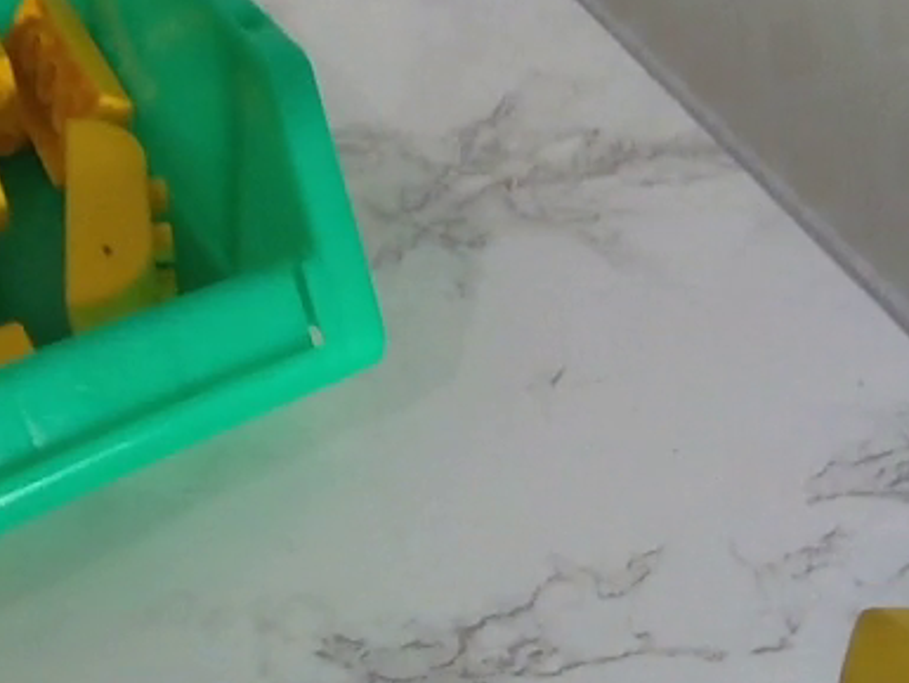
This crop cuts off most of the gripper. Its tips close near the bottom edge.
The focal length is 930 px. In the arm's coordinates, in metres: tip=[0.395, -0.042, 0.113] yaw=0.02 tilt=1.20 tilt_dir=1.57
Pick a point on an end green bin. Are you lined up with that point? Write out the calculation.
End green bin: at (102, 433)
Where the gripper would land if it went straight down: below the picture
Error right in the picture ≈ -0.053 m
Error up in the picture ≈ 0.066 m
Picture right, in the arm's axes = (cos(yaw), sin(yaw)) = (cos(0.02), sin(0.02)) = (1.000, 0.020)
Picture up, in the arm's axes = (-sin(yaw), cos(yaw)) = (-0.020, 1.000)
Move = error right × picture right + error up × picture up = -0.053 × (1.000, 0.020) + 0.066 × (-0.020, 1.000) = (-0.054, 0.065) m
New position = tip + move = (0.395, -0.042) + (-0.054, 0.065) = (0.341, 0.023) m
Length of the move = √((-0.054)² + 0.065²) = 0.085 m
Lined up (within 0.02 m)? 0.085 ≥ 0.02, so no
